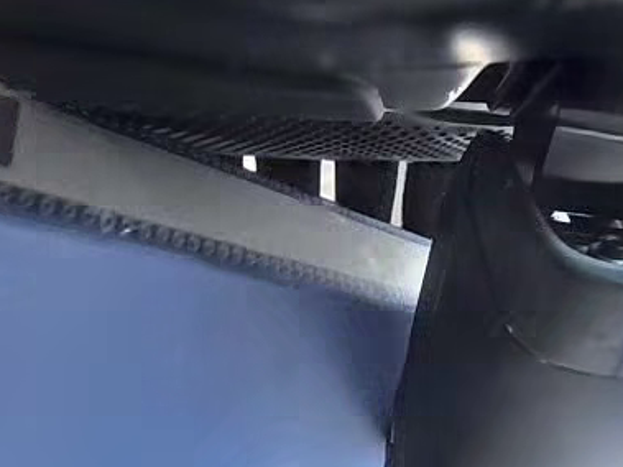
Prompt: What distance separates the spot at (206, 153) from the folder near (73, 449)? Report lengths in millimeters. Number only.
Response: 51

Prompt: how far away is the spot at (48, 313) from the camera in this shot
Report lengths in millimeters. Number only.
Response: 71

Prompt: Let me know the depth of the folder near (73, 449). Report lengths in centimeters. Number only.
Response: 7.7

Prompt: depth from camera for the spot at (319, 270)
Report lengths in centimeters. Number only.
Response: 8.3

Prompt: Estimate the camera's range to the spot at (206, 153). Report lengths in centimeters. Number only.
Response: 8.7

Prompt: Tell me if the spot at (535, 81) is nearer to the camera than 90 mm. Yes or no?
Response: Yes

